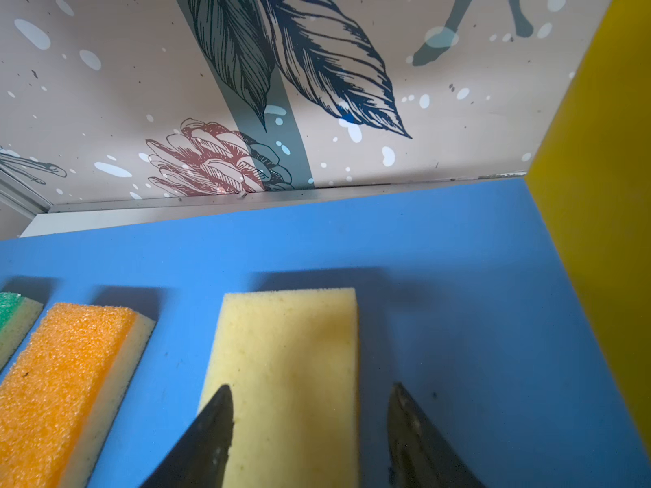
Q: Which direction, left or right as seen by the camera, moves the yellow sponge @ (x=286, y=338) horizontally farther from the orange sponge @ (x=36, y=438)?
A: right
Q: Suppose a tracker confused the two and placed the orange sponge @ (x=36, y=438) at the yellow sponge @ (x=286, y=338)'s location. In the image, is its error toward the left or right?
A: right
